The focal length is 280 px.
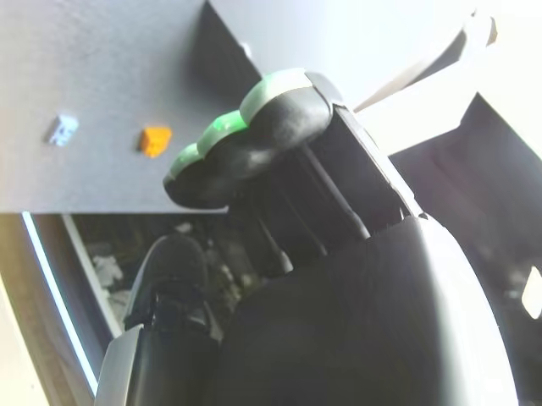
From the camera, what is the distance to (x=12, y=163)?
278 mm

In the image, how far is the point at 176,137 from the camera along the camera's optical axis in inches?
15.15

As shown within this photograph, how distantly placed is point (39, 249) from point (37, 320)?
0.479 feet

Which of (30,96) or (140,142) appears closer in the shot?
(30,96)

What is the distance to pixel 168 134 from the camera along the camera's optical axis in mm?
361

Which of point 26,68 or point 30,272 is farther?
point 30,272

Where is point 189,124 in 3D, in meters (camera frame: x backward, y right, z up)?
(-0.376, -0.136, 0.123)

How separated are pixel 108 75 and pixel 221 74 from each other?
0.120 metres

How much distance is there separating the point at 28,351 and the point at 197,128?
436 millimetres

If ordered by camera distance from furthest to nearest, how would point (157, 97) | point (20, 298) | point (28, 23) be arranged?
point (20, 298), point (157, 97), point (28, 23)

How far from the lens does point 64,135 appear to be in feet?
0.891

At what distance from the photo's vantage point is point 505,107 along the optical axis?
439 millimetres

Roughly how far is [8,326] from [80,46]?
454 mm

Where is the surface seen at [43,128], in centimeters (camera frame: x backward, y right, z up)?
(-26.6, -23.9, 8.5)

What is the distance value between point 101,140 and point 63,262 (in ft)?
1.274

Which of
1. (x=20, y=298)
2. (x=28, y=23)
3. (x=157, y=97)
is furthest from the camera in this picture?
(x=20, y=298)

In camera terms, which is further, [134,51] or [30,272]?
[30,272]

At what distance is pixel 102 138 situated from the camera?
0.316m

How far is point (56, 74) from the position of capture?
230 millimetres

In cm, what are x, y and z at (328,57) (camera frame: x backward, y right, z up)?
(-20.1, 2.8, 11.5)

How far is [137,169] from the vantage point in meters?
0.399

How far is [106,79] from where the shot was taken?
0.260 meters

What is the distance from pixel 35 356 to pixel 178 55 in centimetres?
50.0
